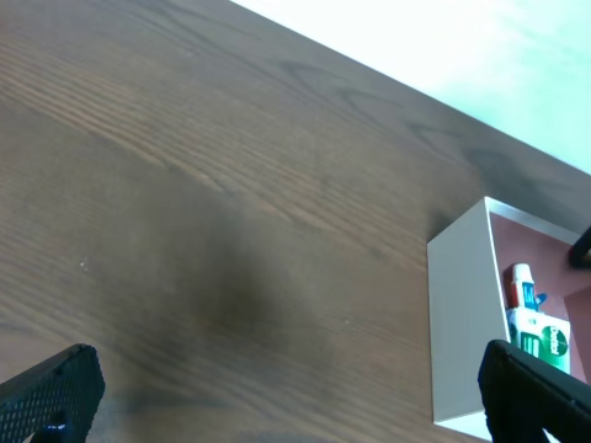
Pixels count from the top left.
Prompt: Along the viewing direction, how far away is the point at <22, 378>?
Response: ~72 mm

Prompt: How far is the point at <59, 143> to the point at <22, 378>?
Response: ~346 mm

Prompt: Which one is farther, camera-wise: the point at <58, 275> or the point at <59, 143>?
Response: the point at <59, 143>

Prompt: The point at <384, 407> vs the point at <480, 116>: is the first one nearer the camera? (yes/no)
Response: yes

